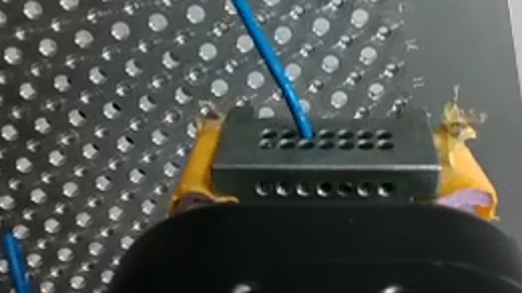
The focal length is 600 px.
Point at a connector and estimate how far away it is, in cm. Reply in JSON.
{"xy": [322, 171], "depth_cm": 11.3}
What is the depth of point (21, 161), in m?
0.341
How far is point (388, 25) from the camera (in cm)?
30.2
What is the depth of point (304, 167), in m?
0.113
